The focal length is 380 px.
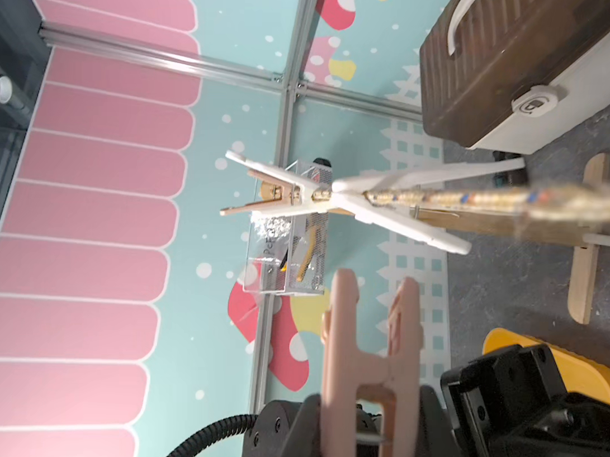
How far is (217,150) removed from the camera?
2.981 ft

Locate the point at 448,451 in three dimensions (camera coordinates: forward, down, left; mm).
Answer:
(72, 40, -28)

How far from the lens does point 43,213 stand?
2.683 ft

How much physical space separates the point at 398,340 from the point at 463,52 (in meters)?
0.502

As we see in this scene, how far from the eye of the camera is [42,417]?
749 mm

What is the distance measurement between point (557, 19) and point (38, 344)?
36.78 inches

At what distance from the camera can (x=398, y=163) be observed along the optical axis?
99.3 centimetres

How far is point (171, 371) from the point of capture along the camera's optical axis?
796 millimetres

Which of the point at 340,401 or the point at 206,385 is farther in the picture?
the point at 206,385

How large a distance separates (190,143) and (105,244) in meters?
0.263

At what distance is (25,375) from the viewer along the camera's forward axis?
75.9 centimetres

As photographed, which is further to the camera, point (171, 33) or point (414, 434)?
point (171, 33)

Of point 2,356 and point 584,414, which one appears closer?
point 584,414

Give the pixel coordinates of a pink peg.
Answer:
[370,376]

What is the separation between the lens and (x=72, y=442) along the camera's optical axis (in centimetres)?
74.8

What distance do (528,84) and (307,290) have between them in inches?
19.40

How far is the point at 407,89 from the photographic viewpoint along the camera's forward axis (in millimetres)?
936

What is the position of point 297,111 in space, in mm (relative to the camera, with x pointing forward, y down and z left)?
(963, -283, 11)
